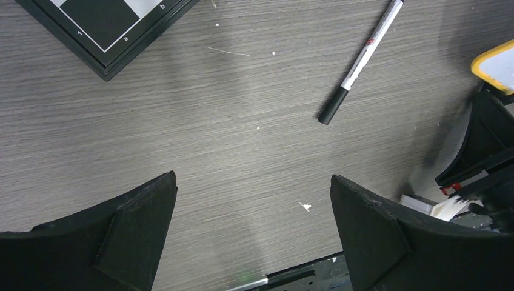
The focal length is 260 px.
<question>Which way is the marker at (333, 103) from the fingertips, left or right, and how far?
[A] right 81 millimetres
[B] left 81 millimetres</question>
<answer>A</answer>
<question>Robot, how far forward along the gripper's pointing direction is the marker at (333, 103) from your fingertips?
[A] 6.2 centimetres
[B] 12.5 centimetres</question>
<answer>B</answer>
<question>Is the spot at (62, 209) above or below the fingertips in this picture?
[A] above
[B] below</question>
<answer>B</answer>
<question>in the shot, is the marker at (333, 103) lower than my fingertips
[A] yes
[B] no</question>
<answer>B</answer>
